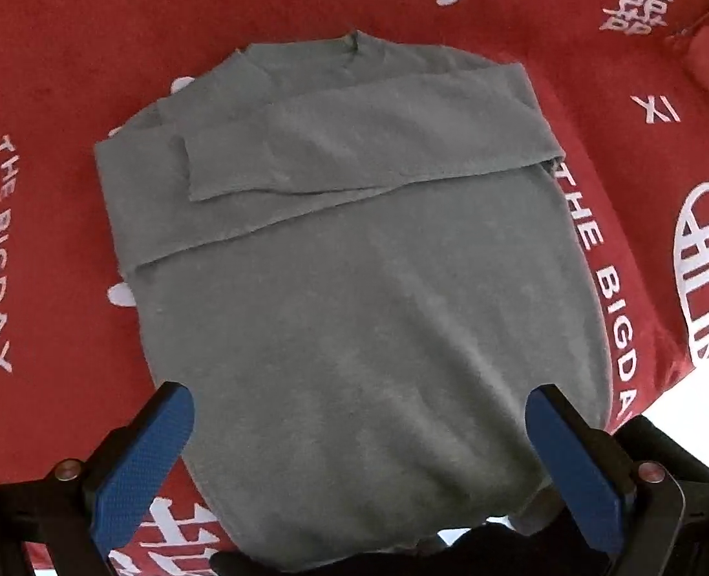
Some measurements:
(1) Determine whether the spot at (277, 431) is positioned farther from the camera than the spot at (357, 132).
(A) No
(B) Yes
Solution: (A) No
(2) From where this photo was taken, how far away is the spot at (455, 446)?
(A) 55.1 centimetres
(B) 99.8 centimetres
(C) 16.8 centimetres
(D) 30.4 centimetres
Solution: (D) 30.4 centimetres
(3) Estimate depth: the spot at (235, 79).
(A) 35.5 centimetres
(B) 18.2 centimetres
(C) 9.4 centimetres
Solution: (A) 35.5 centimetres
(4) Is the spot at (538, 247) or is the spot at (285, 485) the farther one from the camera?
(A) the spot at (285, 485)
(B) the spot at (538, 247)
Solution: (B) the spot at (538, 247)
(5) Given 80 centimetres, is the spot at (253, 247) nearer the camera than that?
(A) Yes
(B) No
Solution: (A) Yes
